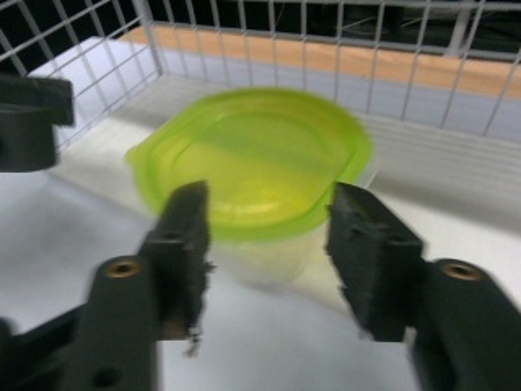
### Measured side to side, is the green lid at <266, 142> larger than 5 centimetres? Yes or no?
Yes.

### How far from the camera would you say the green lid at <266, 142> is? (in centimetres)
Roughly 17.8 centimetres.

